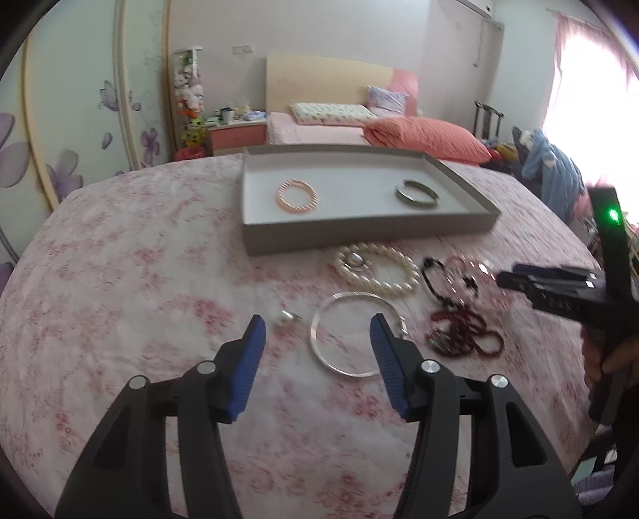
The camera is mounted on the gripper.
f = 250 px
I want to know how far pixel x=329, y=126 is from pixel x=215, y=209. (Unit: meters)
1.665 meters.
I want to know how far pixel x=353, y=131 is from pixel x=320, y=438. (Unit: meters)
1.811 meters.
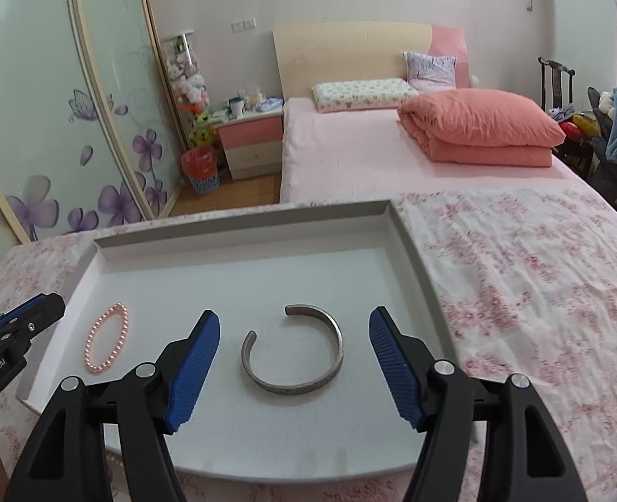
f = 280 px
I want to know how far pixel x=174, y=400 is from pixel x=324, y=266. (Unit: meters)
0.182 meters.
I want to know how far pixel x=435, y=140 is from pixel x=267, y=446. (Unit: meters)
1.106 meters.
